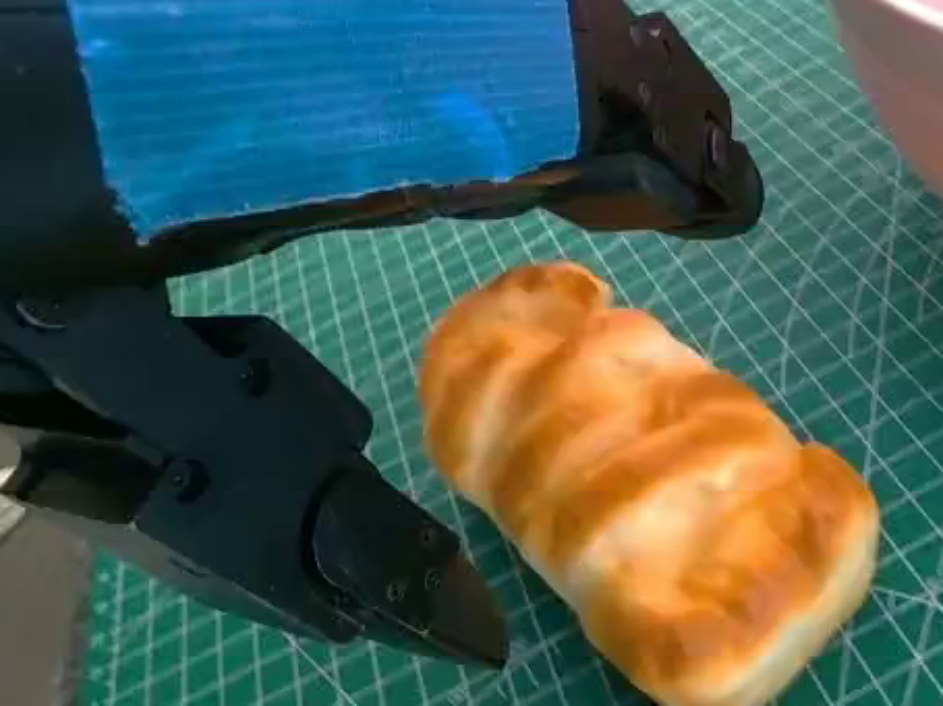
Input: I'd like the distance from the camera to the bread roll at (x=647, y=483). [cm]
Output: 15.2 cm from the camera.
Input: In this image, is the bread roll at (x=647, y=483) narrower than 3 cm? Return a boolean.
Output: false
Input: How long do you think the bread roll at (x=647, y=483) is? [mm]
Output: About 111 mm, I think.
